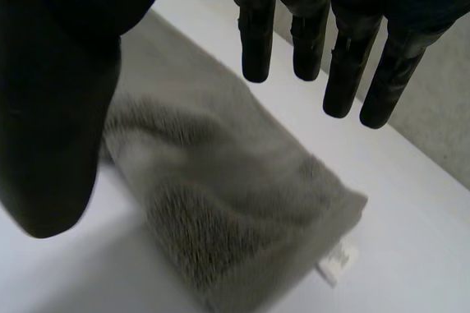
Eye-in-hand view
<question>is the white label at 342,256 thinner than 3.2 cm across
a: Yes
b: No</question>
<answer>a</answer>
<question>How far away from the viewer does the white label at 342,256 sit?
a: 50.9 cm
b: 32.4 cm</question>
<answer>b</answer>
